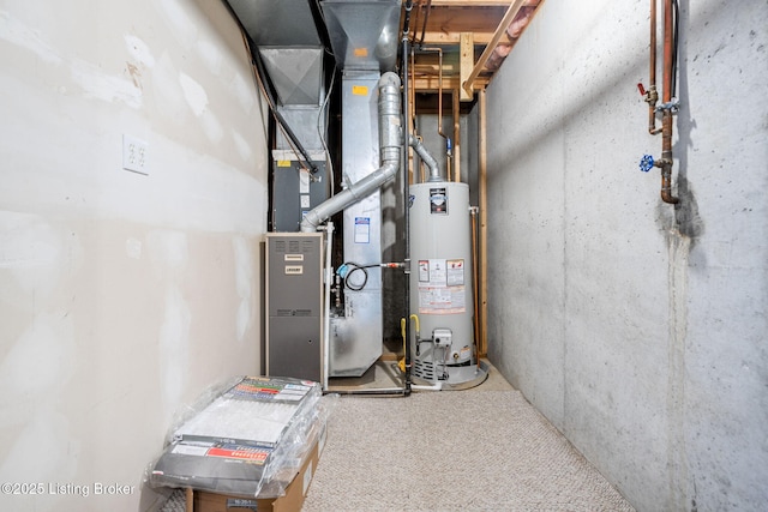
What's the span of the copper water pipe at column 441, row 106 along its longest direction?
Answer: 3.6 ft
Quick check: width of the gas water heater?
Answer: 1.4 ft
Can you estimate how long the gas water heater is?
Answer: 4.6 ft
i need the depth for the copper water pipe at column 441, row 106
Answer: 10.4 ft
